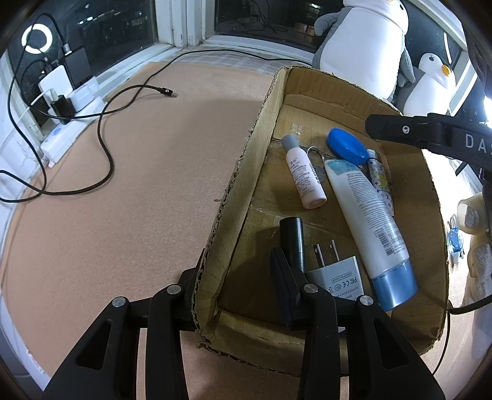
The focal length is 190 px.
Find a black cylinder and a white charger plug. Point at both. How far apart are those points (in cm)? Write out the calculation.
Black cylinder: pixel (292, 237), depth ≈ 11.9 cm
White charger plug: pixel (338, 277), depth ≈ 10.0 cm
Gap in the image plane ≈ 3.6 cm
Depth gap = 11.9 − 10.0 = 1.9 cm
Total distance = √(gap in the image plane² + depth gap²) = √(3.6² + 1.9²) = 4.1 cm
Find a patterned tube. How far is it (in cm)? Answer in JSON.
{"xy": [381, 182], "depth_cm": 15.5}
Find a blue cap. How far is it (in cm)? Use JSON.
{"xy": [347, 146], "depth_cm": 16.4}
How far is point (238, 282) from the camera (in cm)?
11.8
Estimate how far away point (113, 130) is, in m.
0.185
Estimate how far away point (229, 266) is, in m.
0.123
